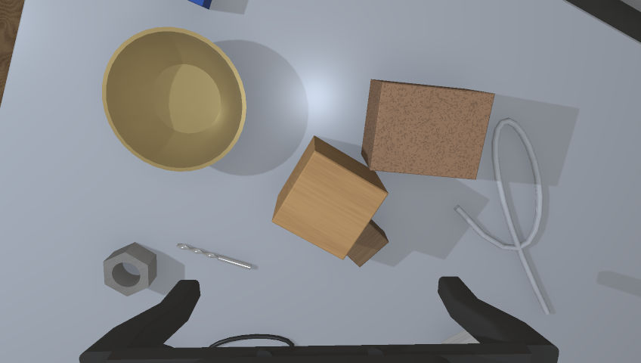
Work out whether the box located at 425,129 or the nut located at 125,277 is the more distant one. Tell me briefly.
Looks like the nut.
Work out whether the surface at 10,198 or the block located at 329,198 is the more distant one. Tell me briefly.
Looks like the surface at 10,198.
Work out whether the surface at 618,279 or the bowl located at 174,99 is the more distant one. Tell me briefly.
Looks like the surface at 618,279.
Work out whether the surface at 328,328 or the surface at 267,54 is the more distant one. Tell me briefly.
Looks like the surface at 328,328.
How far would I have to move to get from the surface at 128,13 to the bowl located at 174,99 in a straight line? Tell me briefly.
It comes to 7.1 centimetres.
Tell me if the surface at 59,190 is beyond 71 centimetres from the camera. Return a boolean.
false
